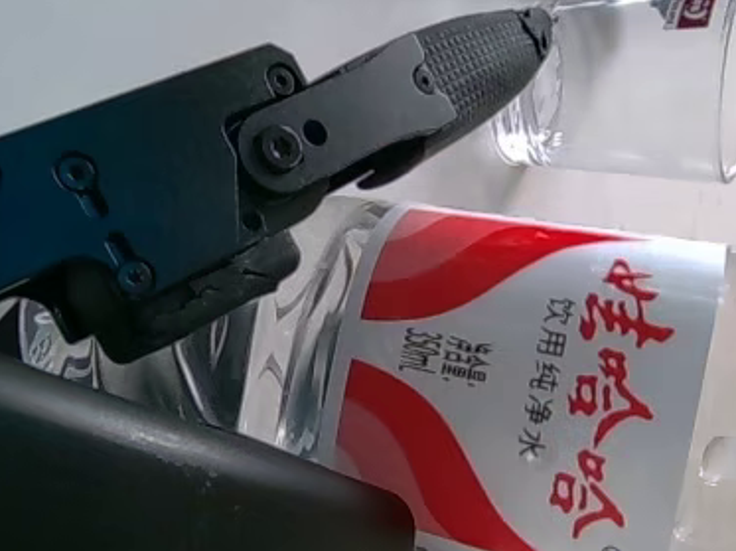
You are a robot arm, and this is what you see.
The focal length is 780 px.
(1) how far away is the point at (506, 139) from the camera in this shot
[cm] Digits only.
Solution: 28.8
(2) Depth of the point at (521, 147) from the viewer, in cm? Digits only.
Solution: 29.0
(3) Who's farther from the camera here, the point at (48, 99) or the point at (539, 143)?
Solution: point at (539, 143)
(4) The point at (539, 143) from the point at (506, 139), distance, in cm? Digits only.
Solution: 1.2
